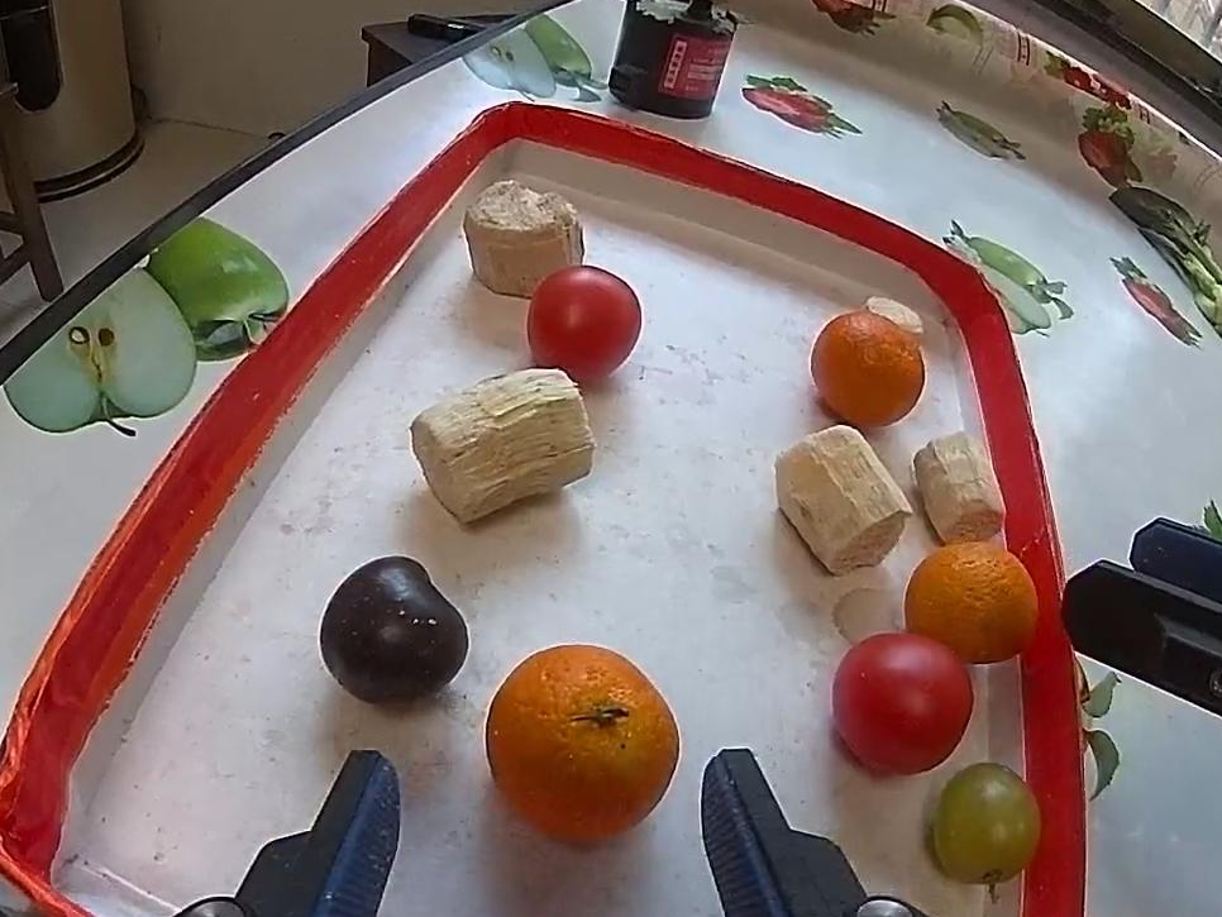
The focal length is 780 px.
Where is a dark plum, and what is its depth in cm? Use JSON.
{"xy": [392, 627], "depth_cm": 14.0}
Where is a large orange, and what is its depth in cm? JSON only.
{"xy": [582, 741], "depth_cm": 12.7}
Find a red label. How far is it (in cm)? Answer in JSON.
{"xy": [673, 62], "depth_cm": 32.8}
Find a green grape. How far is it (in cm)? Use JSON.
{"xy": [983, 821], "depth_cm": 14.4}
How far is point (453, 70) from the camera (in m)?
0.301
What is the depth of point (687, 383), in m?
0.227
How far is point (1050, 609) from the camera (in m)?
0.175
